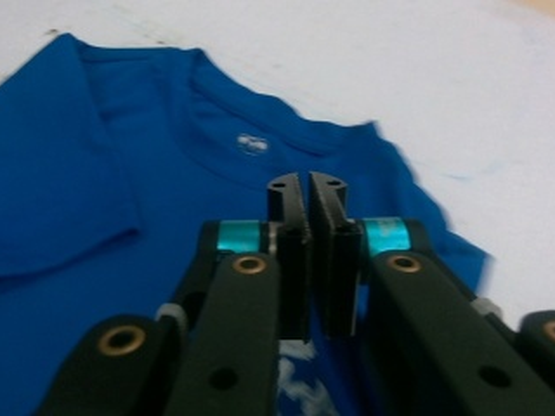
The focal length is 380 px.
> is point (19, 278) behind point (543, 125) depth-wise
nope
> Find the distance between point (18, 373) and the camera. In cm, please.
14.5 cm
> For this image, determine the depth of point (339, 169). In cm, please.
19.9 cm
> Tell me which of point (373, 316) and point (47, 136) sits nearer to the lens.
point (373, 316)
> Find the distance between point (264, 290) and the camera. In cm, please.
6.7 cm
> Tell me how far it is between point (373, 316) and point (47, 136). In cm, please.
20.3 cm
